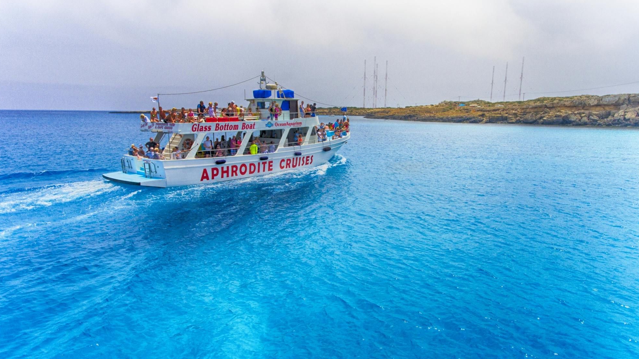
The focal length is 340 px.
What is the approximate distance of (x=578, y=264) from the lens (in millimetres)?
12168

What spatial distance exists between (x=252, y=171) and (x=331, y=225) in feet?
33.8

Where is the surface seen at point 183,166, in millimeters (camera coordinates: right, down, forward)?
(-8449, -787, 20960)

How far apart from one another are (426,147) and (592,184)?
83.7 feet

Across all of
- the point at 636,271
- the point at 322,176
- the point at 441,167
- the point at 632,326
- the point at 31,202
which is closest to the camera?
the point at 632,326

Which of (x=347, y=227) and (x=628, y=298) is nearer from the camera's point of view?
(x=628, y=298)

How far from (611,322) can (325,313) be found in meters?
7.67

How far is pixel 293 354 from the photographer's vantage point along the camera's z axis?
7.76 m

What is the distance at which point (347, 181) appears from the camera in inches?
1006

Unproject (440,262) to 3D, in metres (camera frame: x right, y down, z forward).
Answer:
(4.37, 3.01, 12.19)

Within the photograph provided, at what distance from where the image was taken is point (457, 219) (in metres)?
16.8

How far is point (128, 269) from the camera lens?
11.1 m

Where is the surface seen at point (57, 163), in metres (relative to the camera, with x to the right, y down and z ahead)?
(-22.68, -1.43, 29.04)

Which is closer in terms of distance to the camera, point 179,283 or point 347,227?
point 179,283

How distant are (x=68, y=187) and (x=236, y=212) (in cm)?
1113

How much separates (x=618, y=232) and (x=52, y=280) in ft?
72.9

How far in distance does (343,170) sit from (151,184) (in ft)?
51.4

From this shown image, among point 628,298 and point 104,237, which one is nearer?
point 628,298

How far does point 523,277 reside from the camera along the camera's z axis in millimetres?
11229

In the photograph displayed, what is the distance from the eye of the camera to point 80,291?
9731 mm

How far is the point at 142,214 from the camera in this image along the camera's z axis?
1643 cm

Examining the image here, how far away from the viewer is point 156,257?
12.1 metres

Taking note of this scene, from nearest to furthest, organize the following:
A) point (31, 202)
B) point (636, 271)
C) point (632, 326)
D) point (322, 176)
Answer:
point (632, 326), point (636, 271), point (31, 202), point (322, 176)
